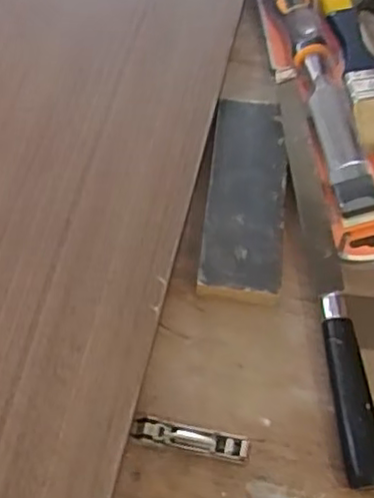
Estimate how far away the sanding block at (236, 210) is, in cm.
50.2
